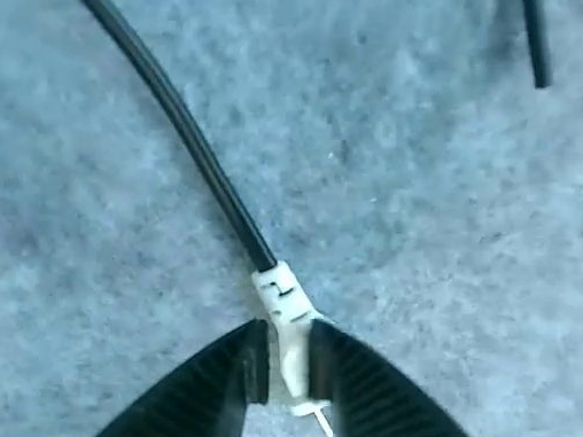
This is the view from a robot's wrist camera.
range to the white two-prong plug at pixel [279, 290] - 12.6 centimetres
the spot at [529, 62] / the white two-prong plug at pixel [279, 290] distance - 7.6 centimetres
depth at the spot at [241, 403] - 10.9 centimetres
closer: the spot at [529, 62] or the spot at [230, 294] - The spot at [529, 62]
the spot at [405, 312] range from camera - 13.3 centimetres
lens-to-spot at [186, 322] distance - 13.5 centimetres
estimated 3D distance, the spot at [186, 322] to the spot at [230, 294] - 1.4 centimetres
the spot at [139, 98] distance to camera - 11.3 centimetres
